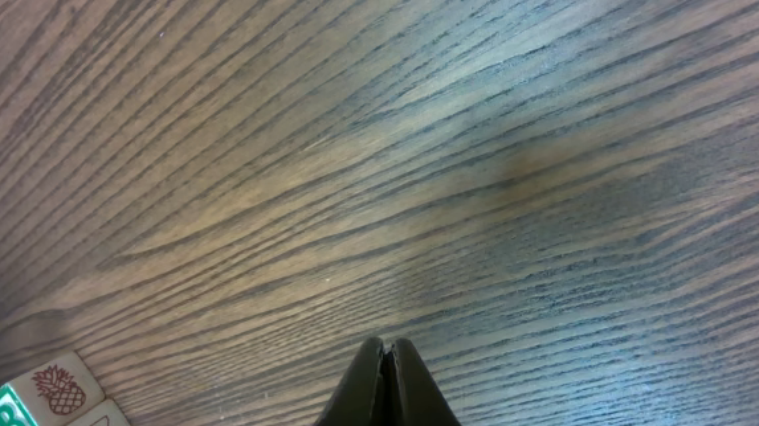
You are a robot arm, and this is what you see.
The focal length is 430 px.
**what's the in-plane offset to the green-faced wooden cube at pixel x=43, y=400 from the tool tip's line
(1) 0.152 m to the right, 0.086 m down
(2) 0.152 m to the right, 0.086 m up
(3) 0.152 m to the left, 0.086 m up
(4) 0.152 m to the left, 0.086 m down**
(4)

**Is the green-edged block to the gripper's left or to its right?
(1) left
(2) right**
(1)

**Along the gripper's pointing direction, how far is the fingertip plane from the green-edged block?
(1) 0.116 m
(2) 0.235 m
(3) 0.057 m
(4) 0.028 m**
(3)

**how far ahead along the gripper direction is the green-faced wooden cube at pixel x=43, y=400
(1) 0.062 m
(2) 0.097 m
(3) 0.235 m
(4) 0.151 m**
(1)

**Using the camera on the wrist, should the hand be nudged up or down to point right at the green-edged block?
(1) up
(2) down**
(2)

